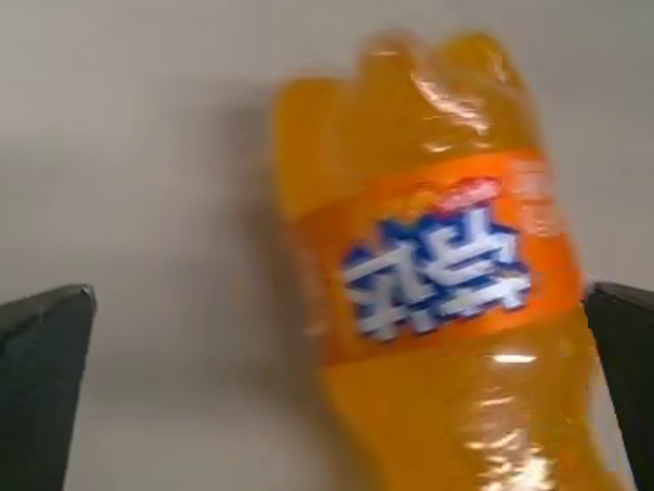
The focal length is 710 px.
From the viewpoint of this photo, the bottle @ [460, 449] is 5.4 inches away.
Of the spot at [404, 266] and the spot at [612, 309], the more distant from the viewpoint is the spot at [404, 266].
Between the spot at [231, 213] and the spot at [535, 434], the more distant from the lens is the spot at [231, 213].
